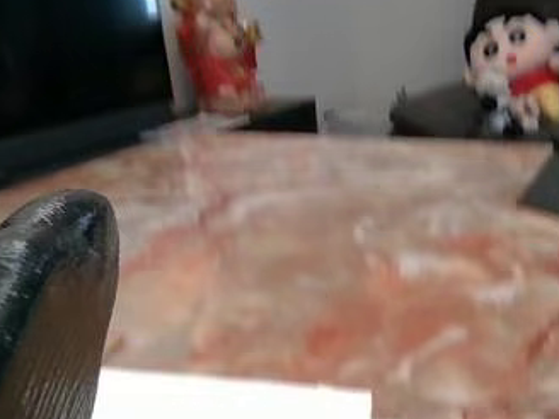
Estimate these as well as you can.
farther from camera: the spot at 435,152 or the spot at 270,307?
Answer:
The spot at 435,152.
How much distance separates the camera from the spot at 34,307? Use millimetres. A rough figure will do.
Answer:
66 millimetres.
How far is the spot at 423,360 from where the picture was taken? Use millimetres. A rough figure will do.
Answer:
417 millimetres.
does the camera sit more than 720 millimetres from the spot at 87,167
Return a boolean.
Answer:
True
